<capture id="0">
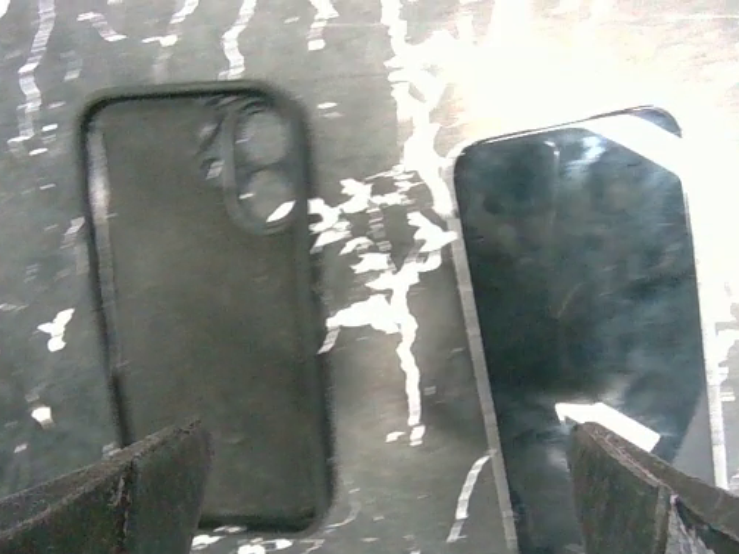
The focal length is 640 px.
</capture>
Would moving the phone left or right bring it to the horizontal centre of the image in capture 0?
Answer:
right
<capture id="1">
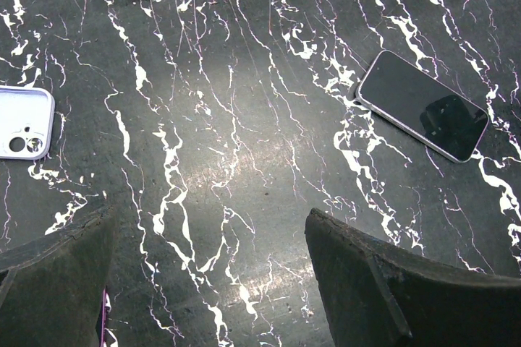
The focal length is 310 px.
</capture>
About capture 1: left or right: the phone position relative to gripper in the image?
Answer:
right
